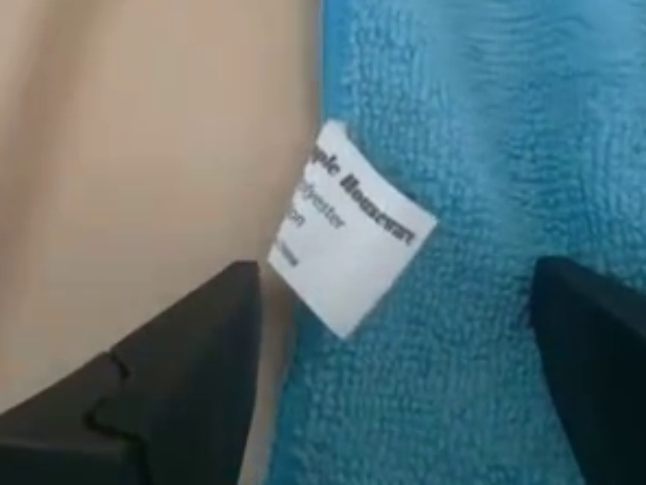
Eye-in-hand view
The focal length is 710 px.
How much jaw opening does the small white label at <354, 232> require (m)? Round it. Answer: approximately 0.02 meters
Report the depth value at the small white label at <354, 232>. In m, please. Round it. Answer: approximately 0.11 meters
